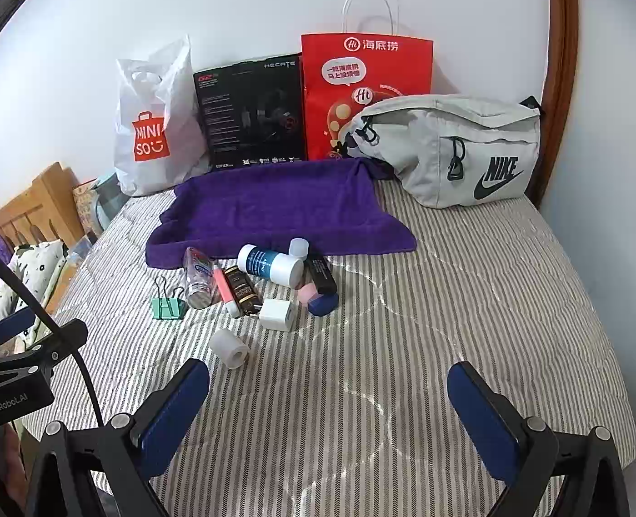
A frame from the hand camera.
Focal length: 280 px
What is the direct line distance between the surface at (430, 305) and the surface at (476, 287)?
7.4 cm.
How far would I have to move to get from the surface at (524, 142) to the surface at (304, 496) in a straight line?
61.3 cm.
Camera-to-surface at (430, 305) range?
29.4 cm.
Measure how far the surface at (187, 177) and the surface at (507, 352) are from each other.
63.9 cm.
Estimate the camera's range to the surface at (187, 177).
54.2 cm.
